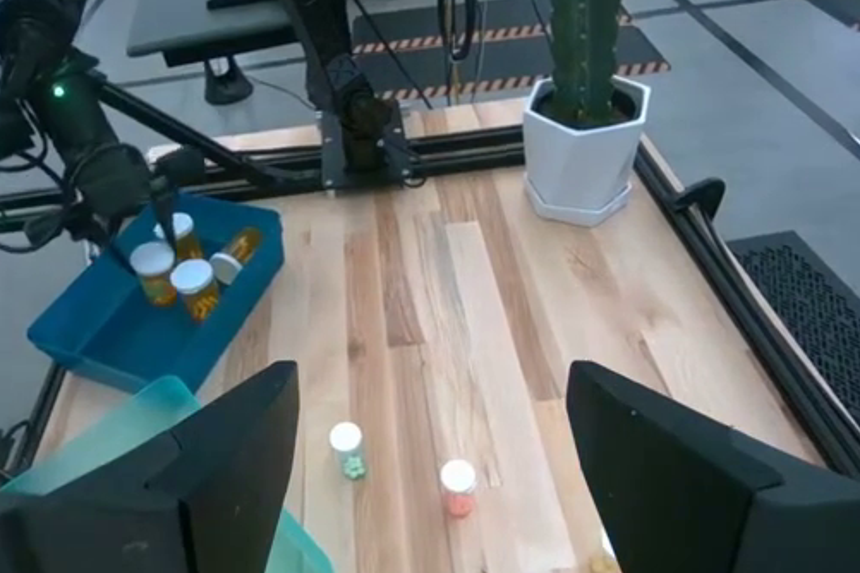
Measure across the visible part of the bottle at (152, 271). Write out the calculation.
Real span: about 7.4 cm
Opposite edges: (151, 242), (154, 304)
Span in pixels = sqrt((154 - 151)^2 + (304 - 242)^2) = 62 px
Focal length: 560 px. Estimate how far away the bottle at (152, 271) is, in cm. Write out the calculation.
Distance from the camera = focal length * real span / span in pixels = 560 * 7.4 / 62 = 66.8 cm
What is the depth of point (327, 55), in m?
0.643
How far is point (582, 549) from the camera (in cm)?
44.6
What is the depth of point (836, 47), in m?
2.708
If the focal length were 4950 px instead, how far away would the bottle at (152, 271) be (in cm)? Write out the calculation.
Distance from the camera = focal length * real span / span in pixels = 4950 * 7.4 / 62 = 590.8 cm
